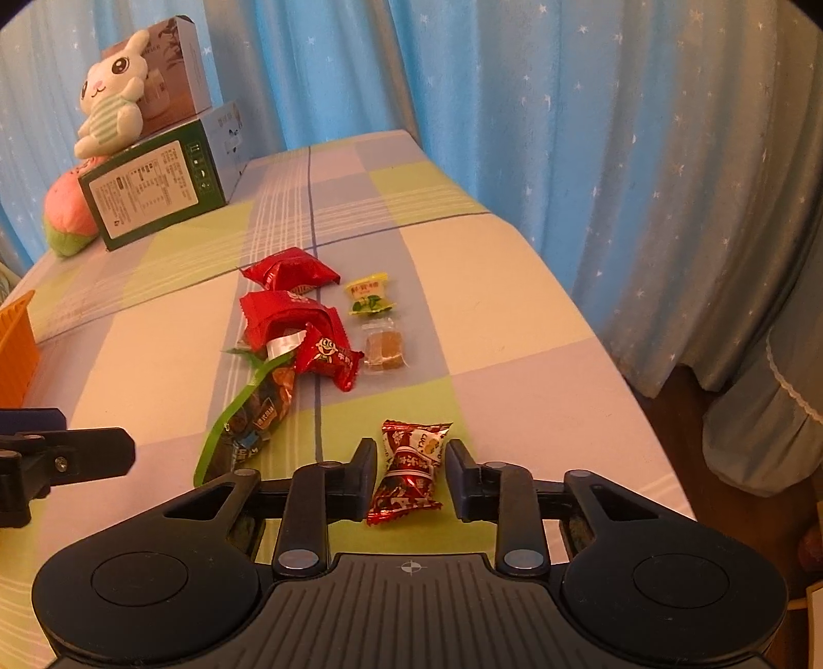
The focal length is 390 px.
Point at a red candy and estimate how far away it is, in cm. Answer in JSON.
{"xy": [318, 354], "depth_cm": 20.5}
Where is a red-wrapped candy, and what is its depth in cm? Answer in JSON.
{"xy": [412, 446], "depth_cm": 16.8}
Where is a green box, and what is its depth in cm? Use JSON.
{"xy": [181, 173], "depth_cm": 38.5}
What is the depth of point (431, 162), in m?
0.45
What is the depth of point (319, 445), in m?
0.19
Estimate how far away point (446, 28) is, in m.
0.50
